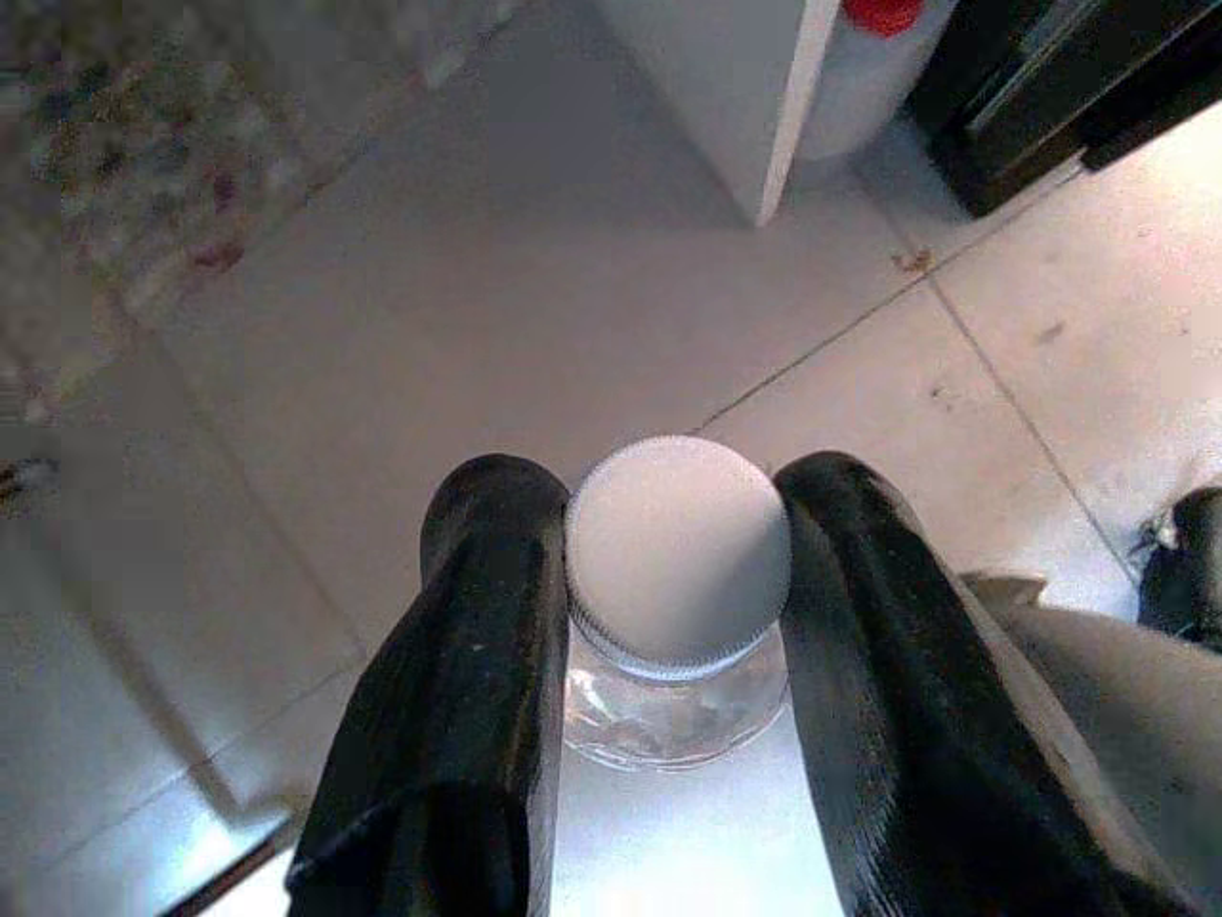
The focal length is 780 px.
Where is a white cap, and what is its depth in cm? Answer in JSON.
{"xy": [676, 526], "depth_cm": 9.0}
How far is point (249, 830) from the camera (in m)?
0.77
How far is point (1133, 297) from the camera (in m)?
0.60
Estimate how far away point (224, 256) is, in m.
0.72
